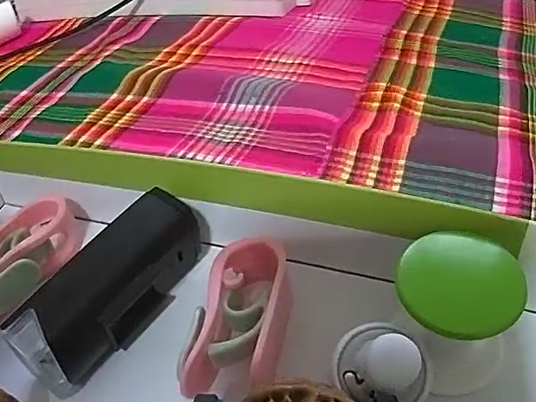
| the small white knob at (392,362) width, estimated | 1.5 centimetres |
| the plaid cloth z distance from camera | 26.3 centimetres |
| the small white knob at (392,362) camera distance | 11.4 centimetres |
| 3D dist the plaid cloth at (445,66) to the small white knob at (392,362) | 20.9 centimetres |
